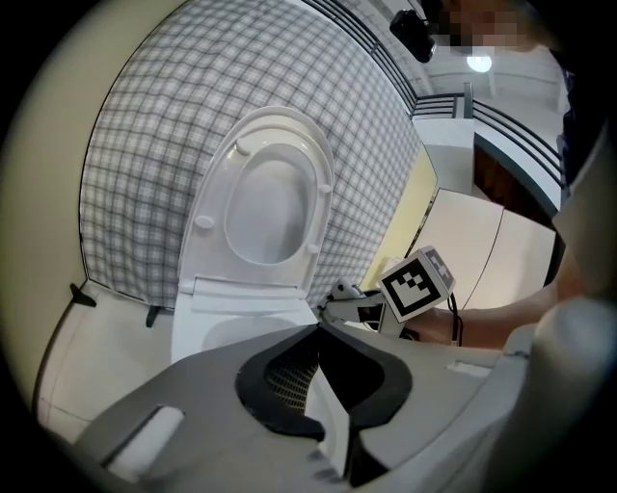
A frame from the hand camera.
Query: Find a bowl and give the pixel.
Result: <272, 207>
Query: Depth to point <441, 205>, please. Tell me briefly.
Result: Depth: 1386 mm.
